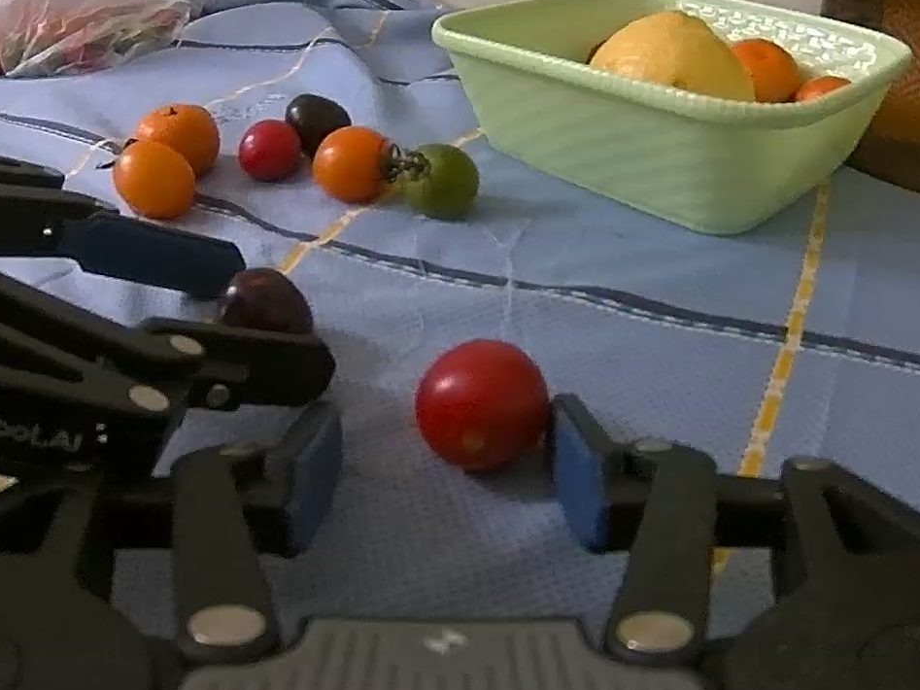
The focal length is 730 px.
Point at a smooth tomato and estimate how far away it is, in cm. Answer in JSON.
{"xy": [482, 405], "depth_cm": 14.5}
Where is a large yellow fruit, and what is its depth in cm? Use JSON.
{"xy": [670, 46], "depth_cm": 23.3}
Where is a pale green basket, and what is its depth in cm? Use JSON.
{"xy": [713, 164], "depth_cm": 21.6}
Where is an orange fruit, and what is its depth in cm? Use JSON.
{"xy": [153, 178], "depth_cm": 26.0}
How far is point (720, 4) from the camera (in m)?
0.350
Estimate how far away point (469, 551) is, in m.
0.140
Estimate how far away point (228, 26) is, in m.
0.504
